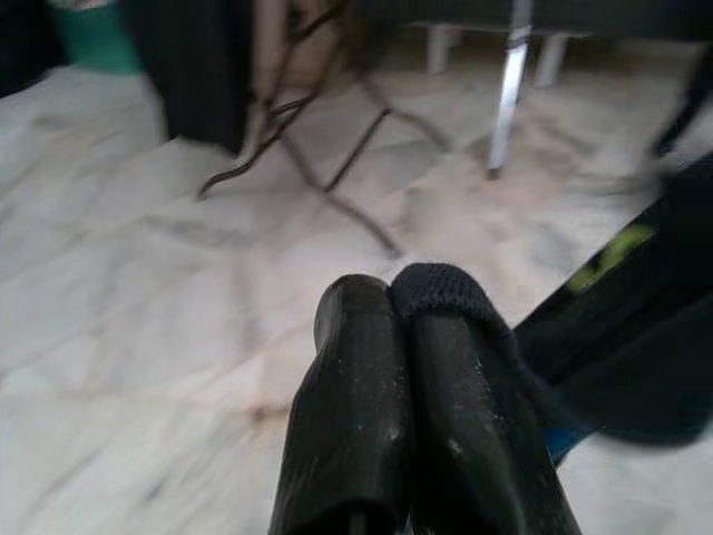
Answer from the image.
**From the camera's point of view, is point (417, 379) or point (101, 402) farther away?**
Point (101, 402)

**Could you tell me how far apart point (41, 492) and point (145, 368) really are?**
252 mm

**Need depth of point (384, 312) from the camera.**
73 mm

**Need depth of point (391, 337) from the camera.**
68 mm

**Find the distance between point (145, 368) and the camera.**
883 mm

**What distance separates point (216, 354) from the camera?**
898 mm

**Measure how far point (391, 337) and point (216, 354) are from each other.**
896 mm

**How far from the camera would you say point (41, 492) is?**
773 mm

